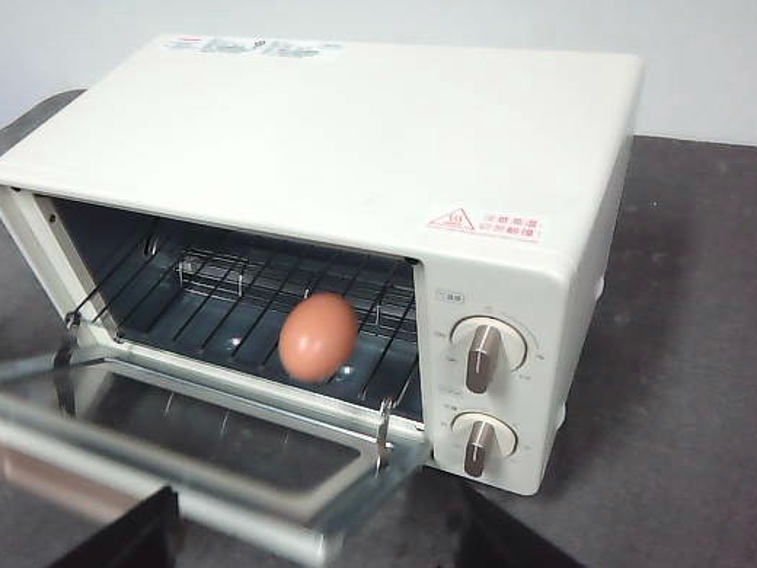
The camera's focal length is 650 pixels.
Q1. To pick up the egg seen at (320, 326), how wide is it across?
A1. Roughly 5.8 centimetres

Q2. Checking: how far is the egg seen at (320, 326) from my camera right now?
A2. Roughly 40.3 centimetres

